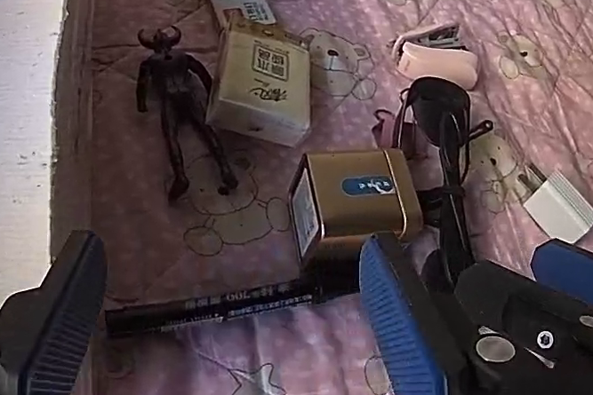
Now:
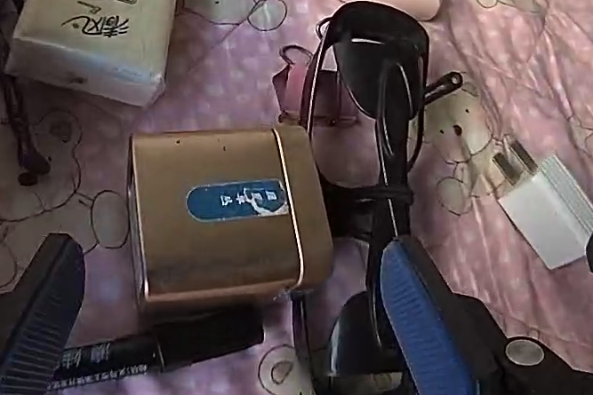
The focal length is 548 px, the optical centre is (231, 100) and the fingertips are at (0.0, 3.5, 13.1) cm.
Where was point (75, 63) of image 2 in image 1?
[256, 117]
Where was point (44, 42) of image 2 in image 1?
[240, 103]
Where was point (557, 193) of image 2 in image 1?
[567, 202]
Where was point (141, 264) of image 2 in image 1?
[311, 228]
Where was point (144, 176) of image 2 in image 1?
[316, 173]
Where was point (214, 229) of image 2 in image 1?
[357, 201]
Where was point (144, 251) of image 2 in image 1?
[320, 212]
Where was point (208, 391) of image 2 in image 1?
[346, 316]
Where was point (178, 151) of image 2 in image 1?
[333, 159]
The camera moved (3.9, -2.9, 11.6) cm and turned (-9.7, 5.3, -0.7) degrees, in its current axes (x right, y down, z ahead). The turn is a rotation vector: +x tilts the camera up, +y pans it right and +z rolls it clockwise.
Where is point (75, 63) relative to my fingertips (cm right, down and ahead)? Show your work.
Match in image 1: (256, 117)
Lens distortion: small
Without the rotation = (256, 117) rotated by (9.7, -5.3, 0.7) degrees = (206, 24)
Shift in x = 206 - 75 = 131 px
Pixels from centre = 206 - 231 = -25 px
Depth = (focal length * move right - pixels from centre * move ahead) / shift = (548 * 3.9 - (-25) * 11.6) / 131 = (2137.2 - (-290)) / 131 = 2427.2 / 131 = 18.5 cm
Right of the camera ~ -5.5 cm
Down from the camera ~ -1.3 cm
From the fingertips = (right, down, depth) - fingertips = (-5.5, -1.3, 18.5) - (0.0, 3.5, 13.1) = (-5.5, -4.8, 5.4) cm
Would the fingertips close on that exact spot? no
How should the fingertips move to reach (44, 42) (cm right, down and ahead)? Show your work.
Match in image 1: (240, 103)
Lens distortion: small
Without the rotation = (240, 103) rotated by (9.7, -5.3, 0.7) degrees = (189, 9)
Shift in x = 189 - 44 = 145 px
Pixels from centre = 189 - 231 = -42 px
Depth = (focal length * move right - pixels from centre * move ahead) / shift = (548 * 3.9 - (-42) * 11.6) / 145 = (2137.2 - (-487.2)) / 145 = 2624.4 / 145 = 18.1 cm
Right of the camera ~ -6.5 cm
Down from the camera ~ -2.0 cm
From the fingertips = (right, down, depth) - fingertips = (-6.5, -2.0, 18.1) - (0.0, 3.5, 13.1) = (-6.5, -5.5, 5.0) cm
Would the fingertips close on that exact spot? no
